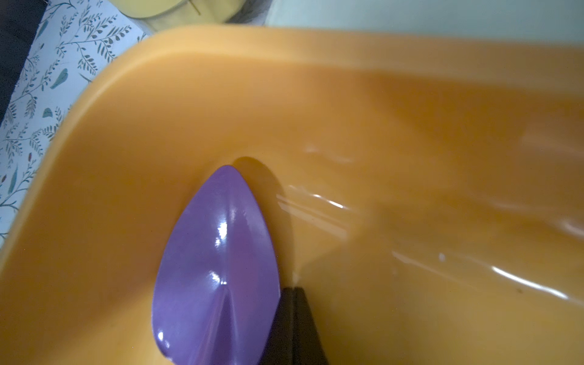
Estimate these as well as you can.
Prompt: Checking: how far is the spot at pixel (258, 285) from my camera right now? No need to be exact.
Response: 104 mm

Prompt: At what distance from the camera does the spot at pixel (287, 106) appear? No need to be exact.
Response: 61 mm

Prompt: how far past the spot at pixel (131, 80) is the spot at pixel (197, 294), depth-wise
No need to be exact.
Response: 50 mm

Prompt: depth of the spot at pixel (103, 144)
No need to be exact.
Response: 71 mm

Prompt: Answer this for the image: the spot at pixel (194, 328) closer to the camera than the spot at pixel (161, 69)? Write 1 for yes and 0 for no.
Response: 0

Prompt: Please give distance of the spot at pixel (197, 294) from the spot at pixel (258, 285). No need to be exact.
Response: 37 mm

